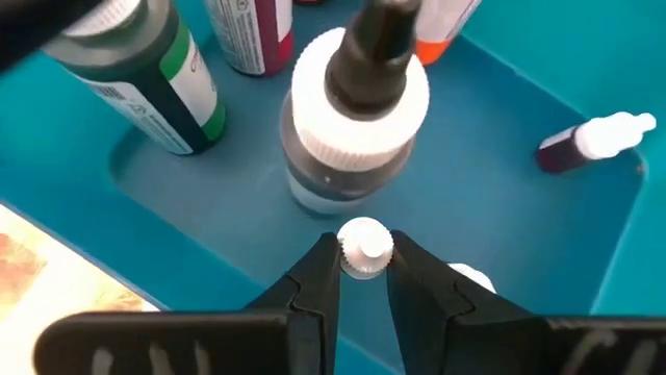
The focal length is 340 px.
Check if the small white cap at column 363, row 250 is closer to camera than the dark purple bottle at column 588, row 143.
Yes
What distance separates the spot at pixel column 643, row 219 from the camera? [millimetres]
172 millimetres
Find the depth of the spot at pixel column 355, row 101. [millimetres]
65 millimetres
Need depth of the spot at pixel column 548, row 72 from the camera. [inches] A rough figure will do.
7 inches
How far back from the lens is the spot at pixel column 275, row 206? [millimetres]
159 millimetres
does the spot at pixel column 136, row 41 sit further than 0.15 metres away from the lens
No
